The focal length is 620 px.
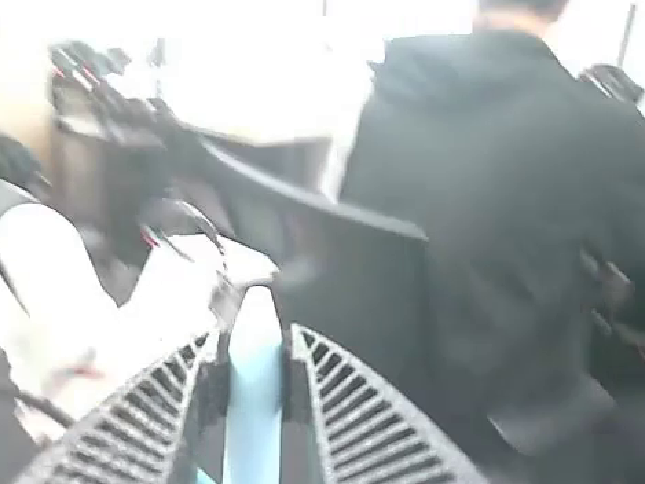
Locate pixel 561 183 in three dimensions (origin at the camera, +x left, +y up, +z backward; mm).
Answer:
(-265, 65, -709)

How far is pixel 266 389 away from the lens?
5.02 inches

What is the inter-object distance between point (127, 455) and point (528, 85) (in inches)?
29.14

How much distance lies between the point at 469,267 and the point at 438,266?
0.118ft

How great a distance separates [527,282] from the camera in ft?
2.401

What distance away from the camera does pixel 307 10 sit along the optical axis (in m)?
2.761

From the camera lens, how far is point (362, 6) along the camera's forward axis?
2671 millimetres

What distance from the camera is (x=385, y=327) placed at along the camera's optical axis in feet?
2.609

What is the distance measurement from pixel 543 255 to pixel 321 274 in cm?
27.4

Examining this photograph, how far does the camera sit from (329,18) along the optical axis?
273.3 centimetres

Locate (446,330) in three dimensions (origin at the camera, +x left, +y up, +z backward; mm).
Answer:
(-147, -106, -757)

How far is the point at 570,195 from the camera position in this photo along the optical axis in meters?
0.714

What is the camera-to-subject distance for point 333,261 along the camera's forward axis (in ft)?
2.660

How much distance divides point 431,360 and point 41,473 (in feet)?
2.376
